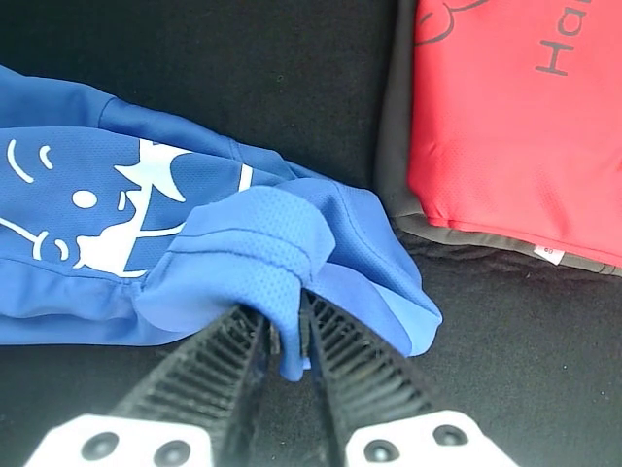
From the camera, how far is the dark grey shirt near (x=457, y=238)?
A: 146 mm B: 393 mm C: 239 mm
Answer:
C
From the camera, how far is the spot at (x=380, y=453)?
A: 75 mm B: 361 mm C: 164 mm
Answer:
A
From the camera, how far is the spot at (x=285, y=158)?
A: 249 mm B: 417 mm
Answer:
A
